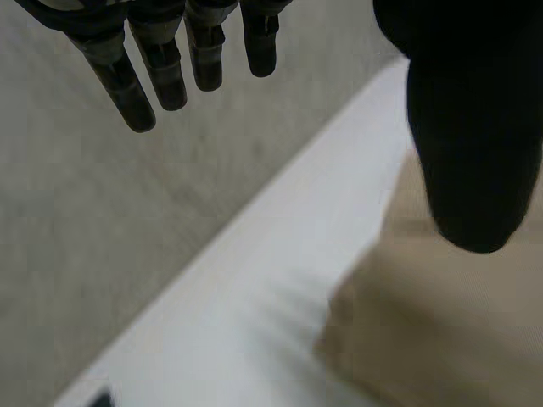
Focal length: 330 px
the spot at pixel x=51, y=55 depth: 52 cm
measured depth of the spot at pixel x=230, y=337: 37 cm
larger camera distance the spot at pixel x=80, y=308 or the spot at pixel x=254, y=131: The spot at pixel x=254, y=131
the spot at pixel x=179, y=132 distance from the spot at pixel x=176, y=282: 28 cm
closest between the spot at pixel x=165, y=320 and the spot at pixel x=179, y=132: The spot at pixel x=165, y=320
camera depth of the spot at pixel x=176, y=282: 62 cm
